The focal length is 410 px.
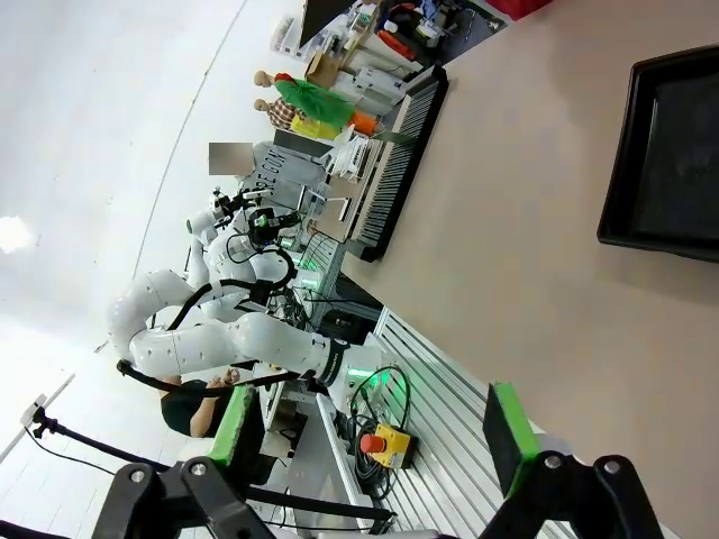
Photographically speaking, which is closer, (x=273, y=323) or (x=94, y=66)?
(x=273, y=323)

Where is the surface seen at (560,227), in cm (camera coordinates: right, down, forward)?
(21.2, -5.4, 39.4)

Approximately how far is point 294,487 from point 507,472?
129.2cm

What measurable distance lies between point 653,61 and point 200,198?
522.4cm

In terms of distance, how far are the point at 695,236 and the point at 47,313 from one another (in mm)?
5861

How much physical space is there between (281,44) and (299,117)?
110.1 centimetres

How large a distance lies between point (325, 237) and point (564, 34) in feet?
6.683

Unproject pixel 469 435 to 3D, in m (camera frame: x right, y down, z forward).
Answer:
(0.185, 0.270, 0.641)

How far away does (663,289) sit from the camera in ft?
0.828

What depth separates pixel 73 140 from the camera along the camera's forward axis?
416.9 cm

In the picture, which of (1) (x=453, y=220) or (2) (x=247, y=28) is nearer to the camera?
(1) (x=453, y=220)

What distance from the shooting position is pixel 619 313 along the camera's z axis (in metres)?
0.289

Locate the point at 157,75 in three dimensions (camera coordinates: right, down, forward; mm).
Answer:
(-2616, -2604, 4299)

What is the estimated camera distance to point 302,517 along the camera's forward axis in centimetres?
108.5

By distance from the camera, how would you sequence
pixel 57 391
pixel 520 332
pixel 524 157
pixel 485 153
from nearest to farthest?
pixel 520 332
pixel 524 157
pixel 485 153
pixel 57 391

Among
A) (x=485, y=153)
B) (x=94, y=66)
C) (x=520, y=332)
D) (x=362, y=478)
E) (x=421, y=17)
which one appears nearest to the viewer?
(x=520, y=332)

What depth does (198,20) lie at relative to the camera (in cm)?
424.0

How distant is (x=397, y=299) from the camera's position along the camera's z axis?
739mm

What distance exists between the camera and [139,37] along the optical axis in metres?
4.081

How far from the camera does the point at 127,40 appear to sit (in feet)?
13.268

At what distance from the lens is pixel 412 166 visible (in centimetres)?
86.4

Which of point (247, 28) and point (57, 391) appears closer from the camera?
point (57, 391)

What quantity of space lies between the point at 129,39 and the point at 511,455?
5939mm
